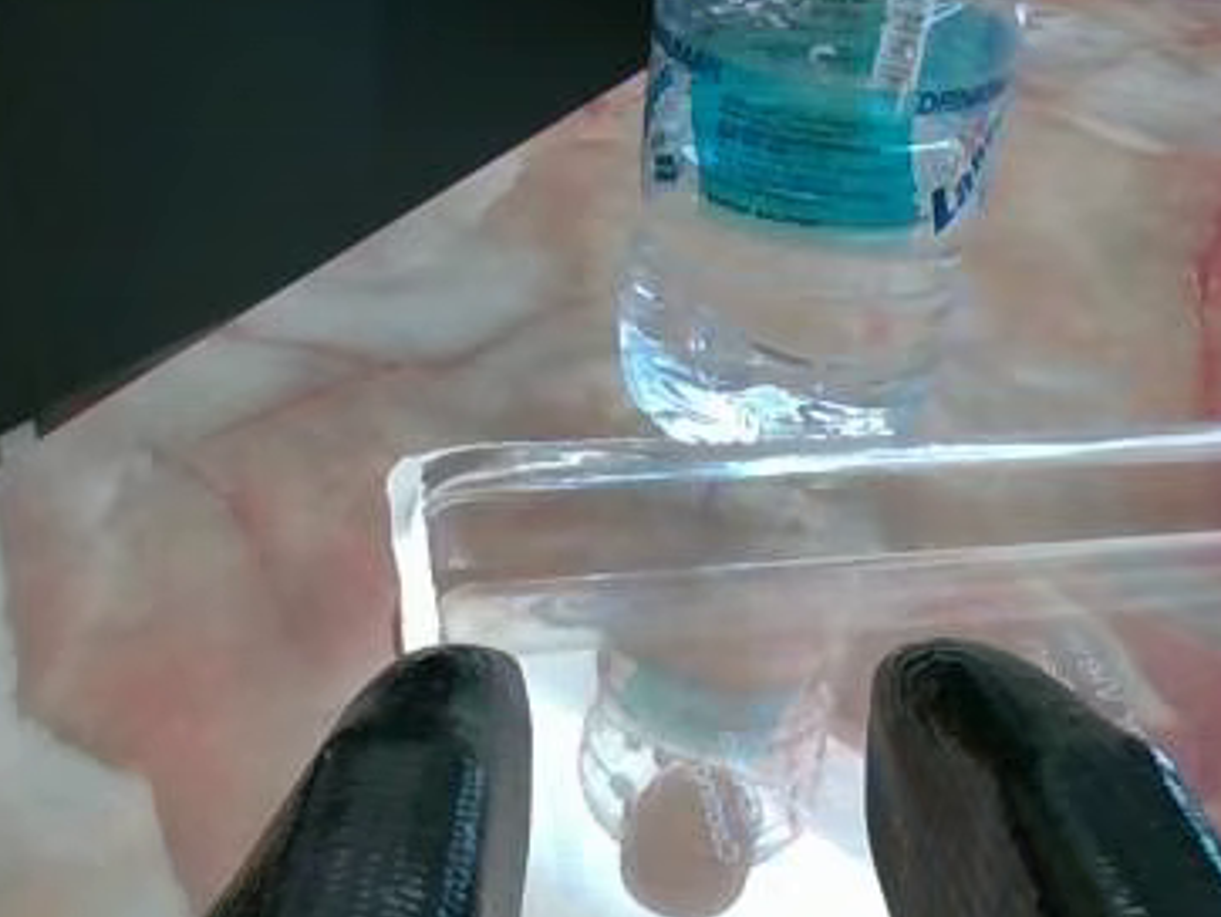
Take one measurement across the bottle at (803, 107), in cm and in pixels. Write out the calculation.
True size ~ 4.8 cm
Endpoints: (647, 91), (996, 128)
Size in the image = sqrt((996 - 647)**2 + (128 - 91)**2) = 351 px
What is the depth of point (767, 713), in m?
0.181
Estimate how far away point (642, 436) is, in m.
0.227
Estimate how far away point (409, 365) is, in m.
0.238
